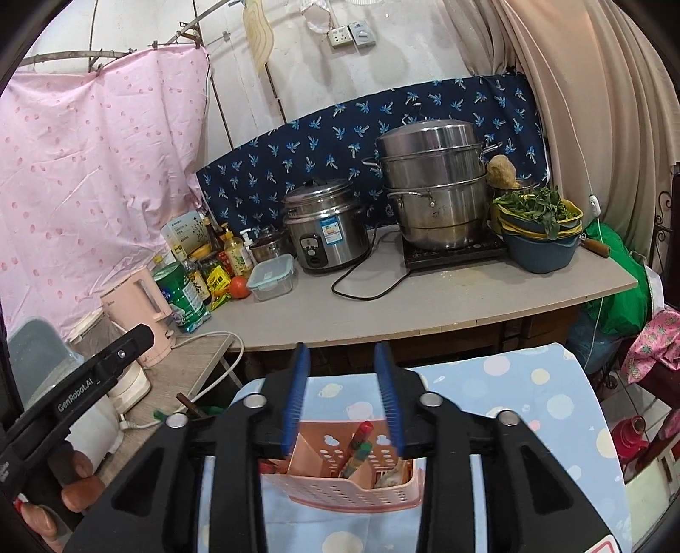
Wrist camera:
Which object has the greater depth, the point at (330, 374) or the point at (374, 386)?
Looks like the point at (330, 374).
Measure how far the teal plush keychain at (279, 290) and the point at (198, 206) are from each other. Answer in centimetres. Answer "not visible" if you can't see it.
not visible
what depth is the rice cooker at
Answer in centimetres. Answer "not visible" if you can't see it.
Maybe 74.6 cm.
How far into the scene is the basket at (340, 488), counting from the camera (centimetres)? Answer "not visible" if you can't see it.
Around 19.3 cm.
